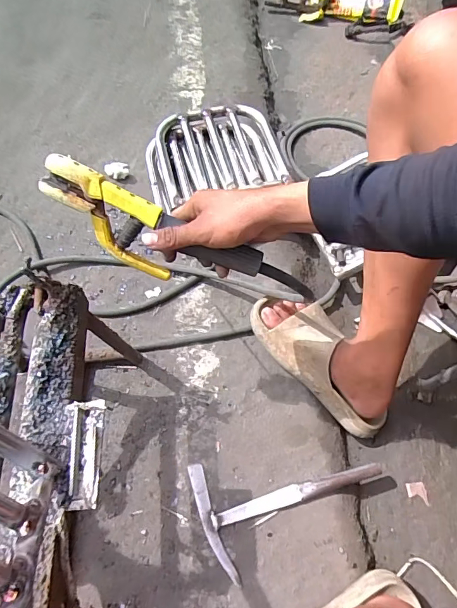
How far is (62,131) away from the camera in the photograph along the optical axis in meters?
1.027

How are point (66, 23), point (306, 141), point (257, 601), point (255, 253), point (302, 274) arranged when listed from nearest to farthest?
point (255, 253) → point (257, 601) → point (302, 274) → point (306, 141) → point (66, 23)

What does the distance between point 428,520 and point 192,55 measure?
1216mm

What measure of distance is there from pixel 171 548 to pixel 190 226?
47.8 cm

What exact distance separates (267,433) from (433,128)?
0.495m

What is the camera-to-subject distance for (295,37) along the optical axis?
1284 mm

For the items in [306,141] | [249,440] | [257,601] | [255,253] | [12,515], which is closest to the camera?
[12,515]

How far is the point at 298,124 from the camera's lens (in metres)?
1.088

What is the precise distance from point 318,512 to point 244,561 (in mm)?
133

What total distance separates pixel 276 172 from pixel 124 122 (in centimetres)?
44.0

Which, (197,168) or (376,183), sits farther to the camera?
(197,168)

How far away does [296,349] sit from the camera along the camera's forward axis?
69.2 cm

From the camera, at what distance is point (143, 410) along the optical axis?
27.65 inches

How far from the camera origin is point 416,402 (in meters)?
0.758

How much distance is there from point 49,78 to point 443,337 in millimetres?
1158

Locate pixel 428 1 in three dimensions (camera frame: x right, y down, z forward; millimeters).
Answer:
(588, -892, 1222)

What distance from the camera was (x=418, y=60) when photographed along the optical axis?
0.388m

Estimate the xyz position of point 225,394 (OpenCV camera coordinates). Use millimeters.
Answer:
(-6, 156, 715)

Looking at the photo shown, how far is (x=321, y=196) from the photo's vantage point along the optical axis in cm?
38.0

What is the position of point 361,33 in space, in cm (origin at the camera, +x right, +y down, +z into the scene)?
(40.1, -81.4, 124.9)

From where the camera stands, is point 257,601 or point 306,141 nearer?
point 257,601

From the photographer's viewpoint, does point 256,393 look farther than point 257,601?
Yes

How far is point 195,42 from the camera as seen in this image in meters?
1.181
